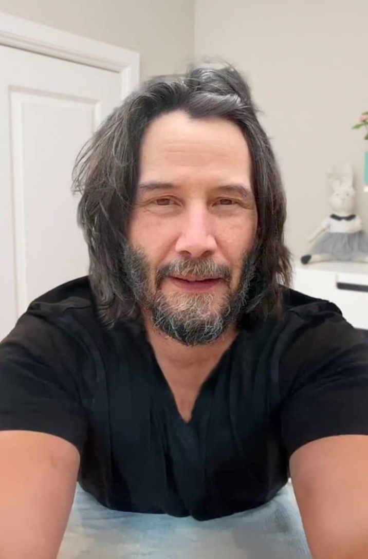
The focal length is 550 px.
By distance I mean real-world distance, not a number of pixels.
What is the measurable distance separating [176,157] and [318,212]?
1.43 m

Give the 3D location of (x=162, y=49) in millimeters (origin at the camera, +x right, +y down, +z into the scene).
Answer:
(-84, -885, 2096)

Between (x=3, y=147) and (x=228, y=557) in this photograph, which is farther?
(x=3, y=147)

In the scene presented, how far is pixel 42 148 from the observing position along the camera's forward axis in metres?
1.69

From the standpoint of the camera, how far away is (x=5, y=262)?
1597mm

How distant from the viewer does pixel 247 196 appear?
786 millimetres

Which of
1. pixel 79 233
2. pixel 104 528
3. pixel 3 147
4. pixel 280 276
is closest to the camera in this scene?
pixel 104 528

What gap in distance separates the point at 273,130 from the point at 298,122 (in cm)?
10

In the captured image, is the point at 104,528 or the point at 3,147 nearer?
the point at 104,528

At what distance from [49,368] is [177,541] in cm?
29

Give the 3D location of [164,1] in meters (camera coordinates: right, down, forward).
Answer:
(-0.07, -1.06, 2.08)

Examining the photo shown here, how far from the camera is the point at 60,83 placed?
1726 millimetres

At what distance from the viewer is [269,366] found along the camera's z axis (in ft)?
2.56

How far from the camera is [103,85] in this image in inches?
74.6

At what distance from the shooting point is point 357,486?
0.59 m

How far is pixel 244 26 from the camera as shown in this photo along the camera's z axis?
2.16 m

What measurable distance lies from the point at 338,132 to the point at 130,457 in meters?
1.57

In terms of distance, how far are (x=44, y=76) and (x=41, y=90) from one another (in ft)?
0.15

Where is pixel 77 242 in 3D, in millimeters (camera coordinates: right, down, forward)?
(-358, -124, 1840)

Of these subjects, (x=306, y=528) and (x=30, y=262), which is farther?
(x=30, y=262)

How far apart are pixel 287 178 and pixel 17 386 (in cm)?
165

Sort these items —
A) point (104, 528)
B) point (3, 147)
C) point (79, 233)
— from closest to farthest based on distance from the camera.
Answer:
point (104, 528) → point (3, 147) → point (79, 233)

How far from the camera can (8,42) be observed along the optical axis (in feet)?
5.00
